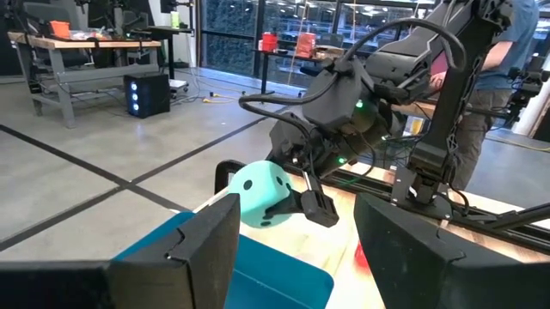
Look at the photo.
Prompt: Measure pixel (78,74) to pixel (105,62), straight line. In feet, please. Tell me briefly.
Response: ~1.4 feet

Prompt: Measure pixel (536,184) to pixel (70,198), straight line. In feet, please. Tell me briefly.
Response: ~13.3 feet

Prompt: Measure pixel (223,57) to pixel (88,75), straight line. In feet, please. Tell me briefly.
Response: ~9.4 feet

